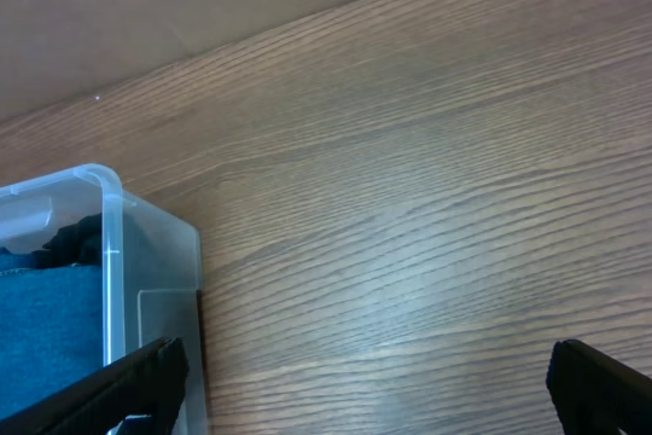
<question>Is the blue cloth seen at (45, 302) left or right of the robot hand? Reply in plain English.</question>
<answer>In this image, the blue cloth seen at (45, 302) sits on the gripper's left.</answer>
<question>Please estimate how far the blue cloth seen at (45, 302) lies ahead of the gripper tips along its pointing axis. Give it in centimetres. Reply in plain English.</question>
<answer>The remaining forward travel before the fingers are even with the blue cloth seen at (45, 302) is 15.9 centimetres.</answer>
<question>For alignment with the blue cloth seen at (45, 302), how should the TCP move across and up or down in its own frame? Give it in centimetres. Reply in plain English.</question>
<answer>To center the blue cloth seen at (45, 302) on the tool axis, the gripper moves 23.7 centimetres to the left and 10.5 centimetres down.</answer>
